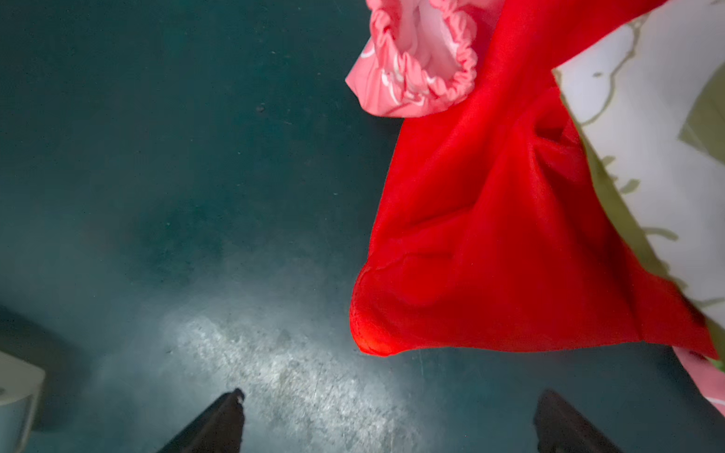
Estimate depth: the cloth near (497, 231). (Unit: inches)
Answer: 4
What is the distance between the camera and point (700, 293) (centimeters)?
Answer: 8
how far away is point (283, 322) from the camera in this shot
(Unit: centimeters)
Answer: 19
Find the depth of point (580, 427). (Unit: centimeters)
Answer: 8
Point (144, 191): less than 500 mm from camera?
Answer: Yes
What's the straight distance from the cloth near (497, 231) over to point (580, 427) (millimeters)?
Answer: 60
